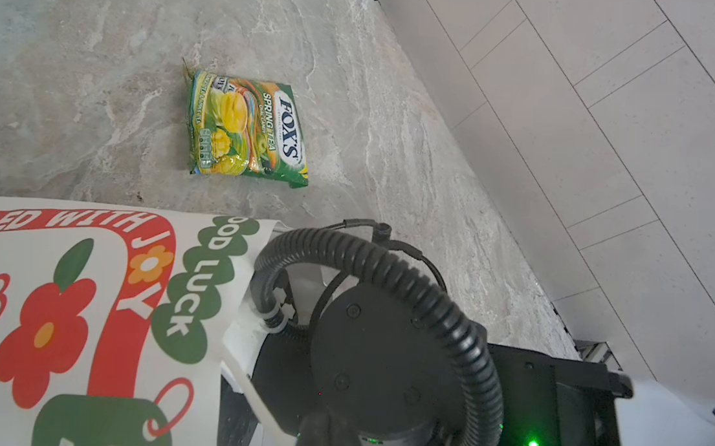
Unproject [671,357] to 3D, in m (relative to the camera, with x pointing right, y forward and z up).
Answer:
(0.463, 0.698, -0.182)

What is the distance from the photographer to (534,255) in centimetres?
79.4

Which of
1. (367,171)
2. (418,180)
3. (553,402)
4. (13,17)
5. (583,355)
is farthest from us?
(583,355)

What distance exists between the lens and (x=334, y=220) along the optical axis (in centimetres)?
54.3

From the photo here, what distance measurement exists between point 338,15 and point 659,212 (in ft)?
1.814

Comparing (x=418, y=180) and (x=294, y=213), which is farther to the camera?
(x=418, y=180)

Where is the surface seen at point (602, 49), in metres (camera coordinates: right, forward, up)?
(0.342, 0.624, 0.231)

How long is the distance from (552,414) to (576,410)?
0.037 ft

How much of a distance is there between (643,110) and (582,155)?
0.321ft

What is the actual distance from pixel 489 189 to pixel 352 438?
77.2 cm

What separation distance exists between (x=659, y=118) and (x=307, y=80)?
0.482 metres

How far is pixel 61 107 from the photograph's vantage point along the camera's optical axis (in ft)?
1.341

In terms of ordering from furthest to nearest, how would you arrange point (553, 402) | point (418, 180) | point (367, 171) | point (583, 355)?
point (583, 355), point (418, 180), point (367, 171), point (553, 402)

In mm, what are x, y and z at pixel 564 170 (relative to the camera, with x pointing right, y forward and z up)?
(326, 714, 81)

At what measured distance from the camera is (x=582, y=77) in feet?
2.140

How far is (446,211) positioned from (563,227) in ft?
0.728

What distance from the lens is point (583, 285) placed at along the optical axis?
0.752m

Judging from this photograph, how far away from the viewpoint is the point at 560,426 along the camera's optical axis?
0.216 m

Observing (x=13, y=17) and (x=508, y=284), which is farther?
(x=508, y=284)

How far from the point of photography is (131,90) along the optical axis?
0.455 meters

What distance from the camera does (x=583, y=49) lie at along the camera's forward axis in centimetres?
63.9

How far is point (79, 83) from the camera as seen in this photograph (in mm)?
428
